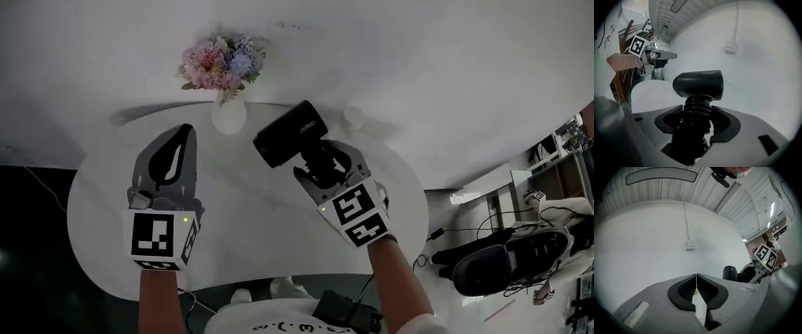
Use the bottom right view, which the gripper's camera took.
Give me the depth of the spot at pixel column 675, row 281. Around 6.3cm.
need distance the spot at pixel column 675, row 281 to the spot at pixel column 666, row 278 Around 36.3cm.
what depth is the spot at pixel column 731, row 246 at Around 82.8cm.
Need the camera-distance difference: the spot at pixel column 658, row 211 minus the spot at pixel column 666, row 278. Around 21.7cm.
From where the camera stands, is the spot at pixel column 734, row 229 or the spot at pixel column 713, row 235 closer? The spot at pixel column 713, row 235.
